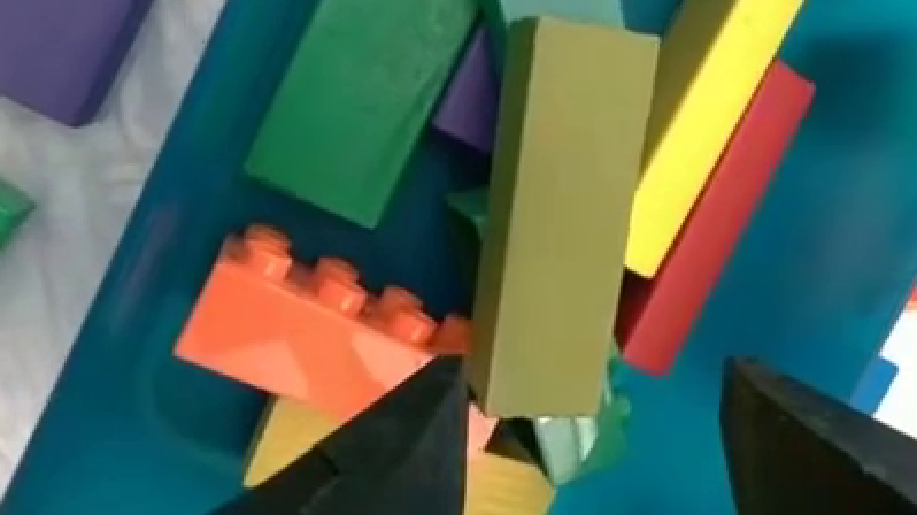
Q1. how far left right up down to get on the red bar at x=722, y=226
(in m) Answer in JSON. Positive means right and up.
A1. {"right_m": 0.04, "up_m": 0.01}

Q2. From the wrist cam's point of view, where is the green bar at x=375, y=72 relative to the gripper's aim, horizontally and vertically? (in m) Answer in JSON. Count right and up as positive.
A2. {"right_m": -0.04, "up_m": 0.04}

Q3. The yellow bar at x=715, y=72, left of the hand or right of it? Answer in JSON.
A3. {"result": "right"}

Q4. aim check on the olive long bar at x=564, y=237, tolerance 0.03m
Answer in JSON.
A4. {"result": true}

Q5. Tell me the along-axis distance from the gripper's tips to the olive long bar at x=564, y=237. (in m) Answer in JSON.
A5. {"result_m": 0.03}

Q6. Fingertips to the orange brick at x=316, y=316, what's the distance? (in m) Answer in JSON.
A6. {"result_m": 0.06}

